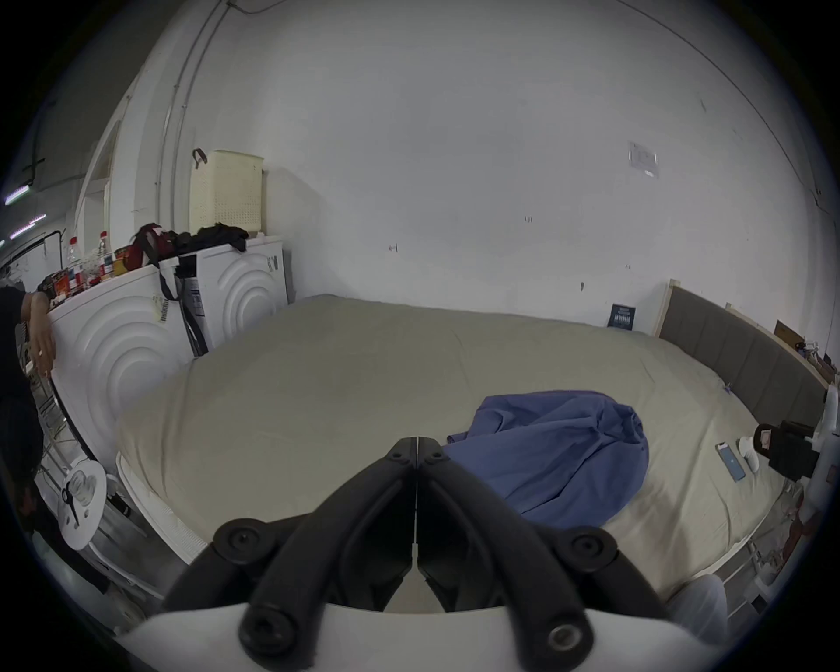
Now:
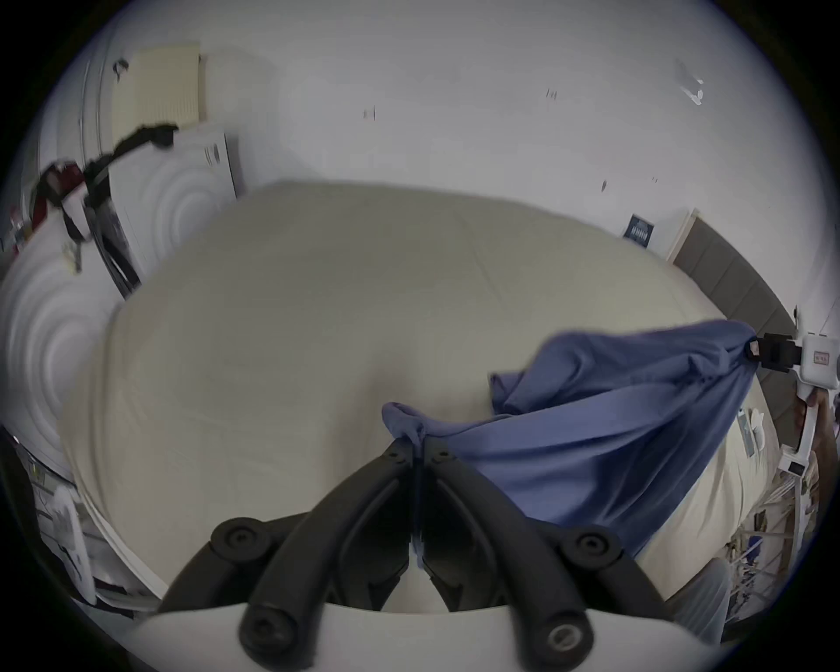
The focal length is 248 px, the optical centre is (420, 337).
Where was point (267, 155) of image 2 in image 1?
[314, 271]
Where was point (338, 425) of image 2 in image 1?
[367, 451]
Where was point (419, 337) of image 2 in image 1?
[418, 410]
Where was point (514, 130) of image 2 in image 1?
[502, 255]
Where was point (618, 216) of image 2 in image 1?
[600, 309]
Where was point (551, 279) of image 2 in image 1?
[519, 373]
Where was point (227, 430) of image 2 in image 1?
[296, 450]
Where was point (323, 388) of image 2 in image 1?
[360, 433]
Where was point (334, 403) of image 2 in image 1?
[365, 441]
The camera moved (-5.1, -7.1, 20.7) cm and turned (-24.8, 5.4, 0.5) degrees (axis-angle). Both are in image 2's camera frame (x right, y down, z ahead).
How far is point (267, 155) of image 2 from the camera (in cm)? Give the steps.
In image 1: (314, 271)
Lens distortion: too large to triangulate
Depth ≈ 73.8 cm
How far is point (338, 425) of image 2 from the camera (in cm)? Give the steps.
In image 1: (367, 451)
Lens distortion: too large to triangulate
Depth ≈ 23.3 cm
